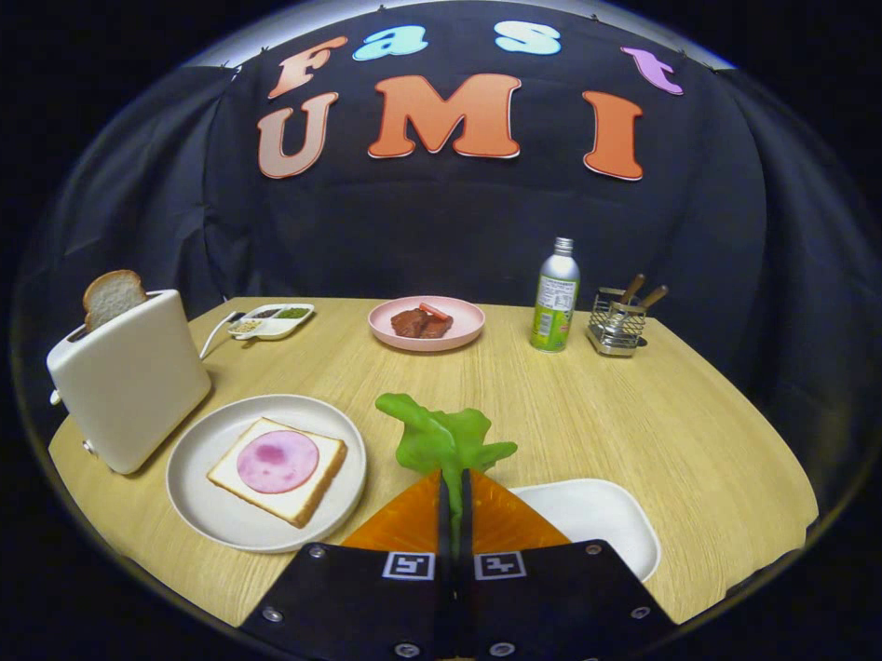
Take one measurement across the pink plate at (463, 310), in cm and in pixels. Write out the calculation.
Physical span ≈ 20.8 cm
Edges: (369, 323), (483, 323)
Span in the image = 483 - 369 = 114 px
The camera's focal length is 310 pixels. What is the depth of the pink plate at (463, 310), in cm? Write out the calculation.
Depth = focal length * physical span / span in the image = 310 * 20.8 / 114 = 56.6 cm
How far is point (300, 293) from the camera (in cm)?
85.8
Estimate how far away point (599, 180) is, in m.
0.56
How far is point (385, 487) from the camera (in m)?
0.23
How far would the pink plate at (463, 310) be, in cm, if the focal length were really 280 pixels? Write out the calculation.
Depth = focal length * physical span / span in the image = 280 * 20.8 / 114 = 51.1 cm
